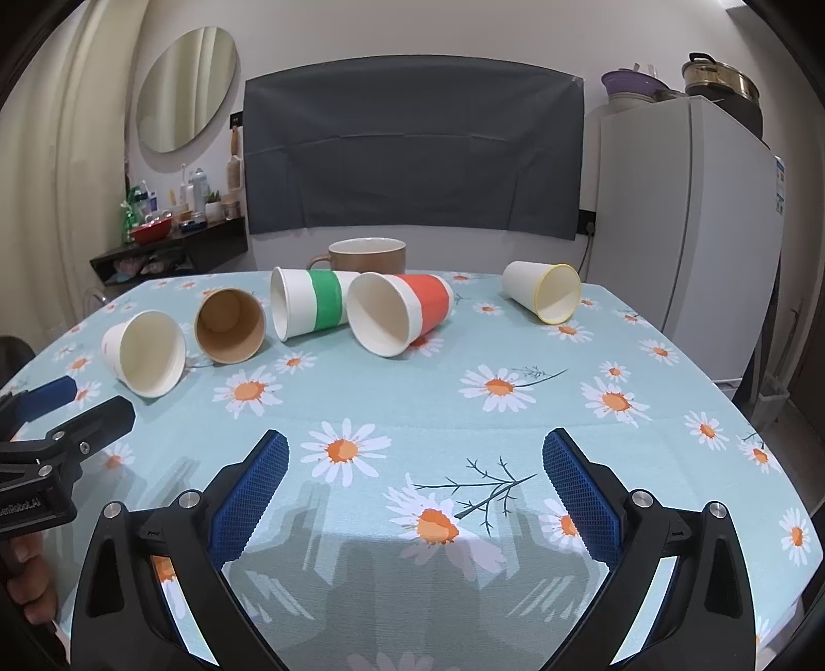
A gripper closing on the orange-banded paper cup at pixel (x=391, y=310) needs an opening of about 9 cm.
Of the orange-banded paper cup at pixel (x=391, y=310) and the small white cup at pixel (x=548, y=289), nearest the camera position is the orange-banded paper cup.
